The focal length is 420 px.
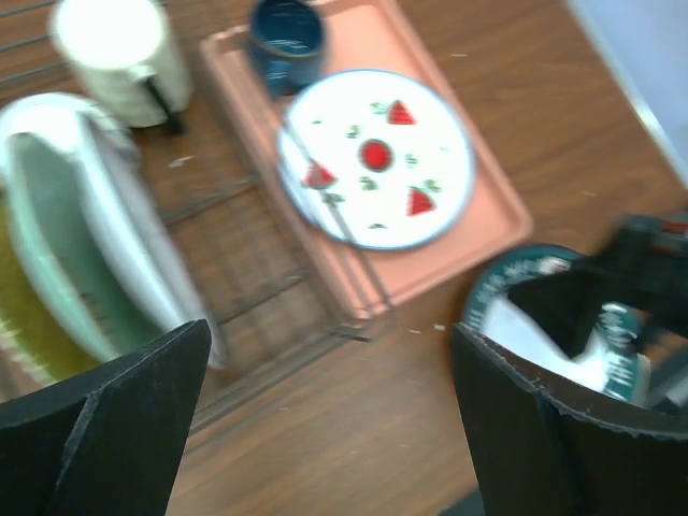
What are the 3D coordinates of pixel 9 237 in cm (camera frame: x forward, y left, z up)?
(25.3, 20.9, 1.5)

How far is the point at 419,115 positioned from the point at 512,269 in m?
0.196

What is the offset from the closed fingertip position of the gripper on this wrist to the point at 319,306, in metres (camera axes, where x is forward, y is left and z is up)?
(0.271, 0.023, -0.021)

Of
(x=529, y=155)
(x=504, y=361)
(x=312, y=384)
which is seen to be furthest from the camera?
(x=529, y=155)

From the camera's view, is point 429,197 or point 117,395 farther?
point 429,197

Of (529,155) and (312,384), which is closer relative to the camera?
(312,384)

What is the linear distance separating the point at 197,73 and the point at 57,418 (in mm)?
464

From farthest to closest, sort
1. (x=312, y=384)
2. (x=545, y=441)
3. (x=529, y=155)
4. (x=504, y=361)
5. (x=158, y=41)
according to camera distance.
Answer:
(x=529, y=155) > (x=312, y=384) > (x=158, y=41) > (x=504, y=361) > (x=545, y=441)

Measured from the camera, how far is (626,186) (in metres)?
0.535

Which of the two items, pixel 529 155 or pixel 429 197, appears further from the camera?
pixel 529 155

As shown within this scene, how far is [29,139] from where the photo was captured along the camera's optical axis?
24.9 centimetres

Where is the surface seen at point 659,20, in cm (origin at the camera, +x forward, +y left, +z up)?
(56.2, -41.7, 32.5)

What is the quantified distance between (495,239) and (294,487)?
0.321m

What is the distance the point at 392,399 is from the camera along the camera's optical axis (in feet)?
1.361

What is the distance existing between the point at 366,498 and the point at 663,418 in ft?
1.231

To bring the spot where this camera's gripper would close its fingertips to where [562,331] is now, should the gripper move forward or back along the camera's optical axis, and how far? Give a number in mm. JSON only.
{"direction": "forward", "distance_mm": 138}

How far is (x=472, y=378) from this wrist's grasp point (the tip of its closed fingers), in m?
0.052

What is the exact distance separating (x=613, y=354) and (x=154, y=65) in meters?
0.527

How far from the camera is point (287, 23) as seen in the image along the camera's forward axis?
1.382 ft

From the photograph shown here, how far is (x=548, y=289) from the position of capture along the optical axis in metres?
0.295

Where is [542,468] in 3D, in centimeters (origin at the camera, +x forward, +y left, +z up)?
(7.9, -3.6, -3.9)

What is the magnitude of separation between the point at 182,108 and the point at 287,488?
395 mm

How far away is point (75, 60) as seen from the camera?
32.9 centimetres

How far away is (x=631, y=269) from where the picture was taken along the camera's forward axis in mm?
237

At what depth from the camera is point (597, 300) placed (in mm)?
264

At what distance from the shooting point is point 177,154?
430mm

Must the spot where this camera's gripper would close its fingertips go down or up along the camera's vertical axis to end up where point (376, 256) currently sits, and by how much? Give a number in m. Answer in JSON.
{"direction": "up", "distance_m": 0.030}
